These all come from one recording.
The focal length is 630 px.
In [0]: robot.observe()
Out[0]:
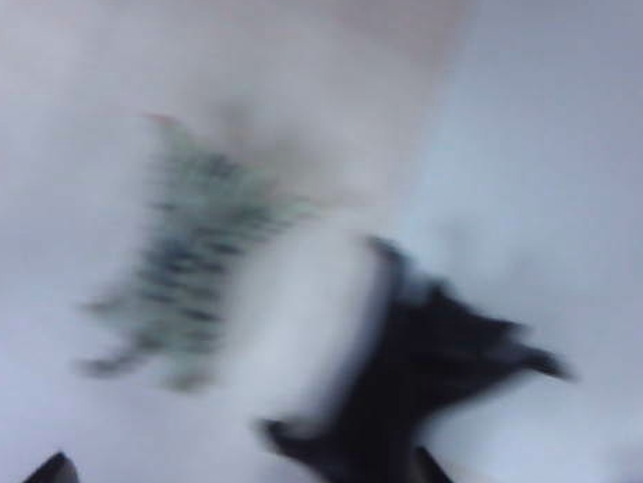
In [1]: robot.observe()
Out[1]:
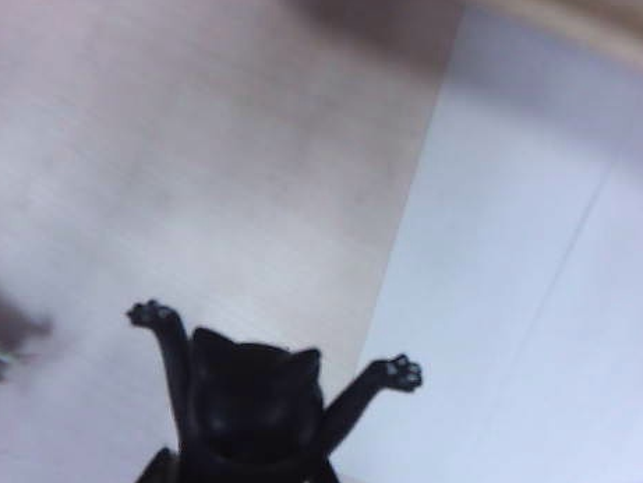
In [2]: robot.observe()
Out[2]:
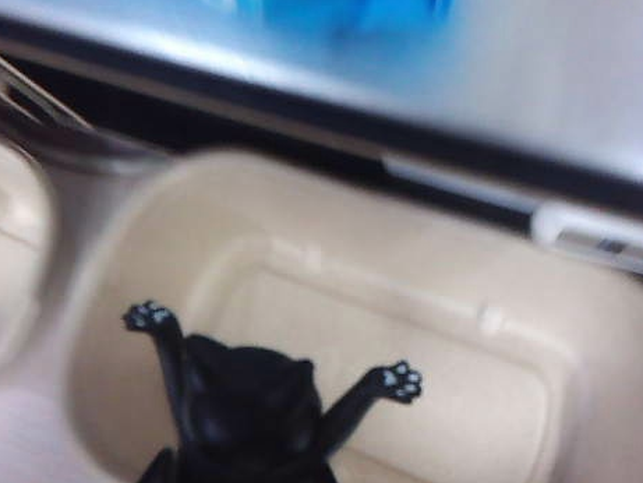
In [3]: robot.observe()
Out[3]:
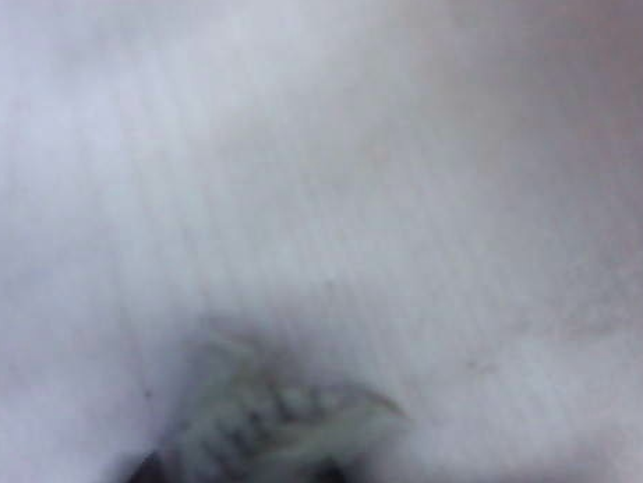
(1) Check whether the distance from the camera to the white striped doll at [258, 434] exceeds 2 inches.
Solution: Yes.
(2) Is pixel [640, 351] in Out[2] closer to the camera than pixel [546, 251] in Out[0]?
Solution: No.
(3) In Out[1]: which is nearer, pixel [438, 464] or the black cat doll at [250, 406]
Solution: The black cat doll at [250, 406].
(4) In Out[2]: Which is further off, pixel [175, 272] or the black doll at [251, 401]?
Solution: Pixel [175, 272].
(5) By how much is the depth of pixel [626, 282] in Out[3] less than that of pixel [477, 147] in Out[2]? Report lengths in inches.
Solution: 1.5 inches.
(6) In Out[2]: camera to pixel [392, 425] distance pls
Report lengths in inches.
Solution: 9.1 inches.
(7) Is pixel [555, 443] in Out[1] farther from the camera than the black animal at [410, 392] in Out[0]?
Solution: Yes.
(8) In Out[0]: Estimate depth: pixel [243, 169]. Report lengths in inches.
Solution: 5.7 inches.
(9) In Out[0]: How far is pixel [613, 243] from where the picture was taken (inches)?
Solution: 5.0 inches.
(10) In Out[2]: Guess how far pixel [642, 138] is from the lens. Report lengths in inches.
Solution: 4.9 inches.
